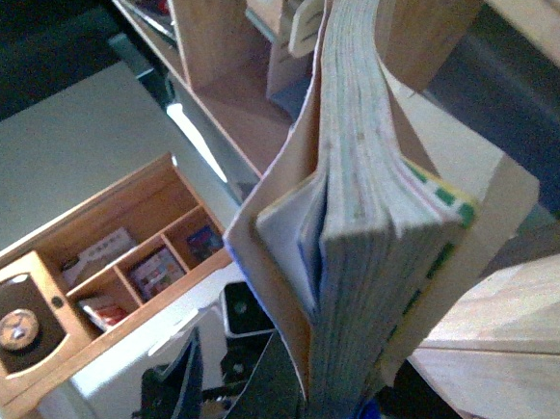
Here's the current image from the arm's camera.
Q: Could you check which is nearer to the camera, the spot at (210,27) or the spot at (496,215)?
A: spot at (496,215)
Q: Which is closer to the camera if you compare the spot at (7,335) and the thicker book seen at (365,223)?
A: thicker book seen at (365,223)
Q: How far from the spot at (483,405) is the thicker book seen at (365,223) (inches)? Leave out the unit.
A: 24.9
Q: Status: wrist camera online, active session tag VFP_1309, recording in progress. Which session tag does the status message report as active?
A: The active session tag is VFP_1309.
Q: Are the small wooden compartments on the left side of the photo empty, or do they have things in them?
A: they have things in them
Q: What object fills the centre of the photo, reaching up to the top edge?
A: a thick book
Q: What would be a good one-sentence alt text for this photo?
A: A thick, worn book is seen up close in front of a black gripper, with wooden shelves and compartments tilted in the background.
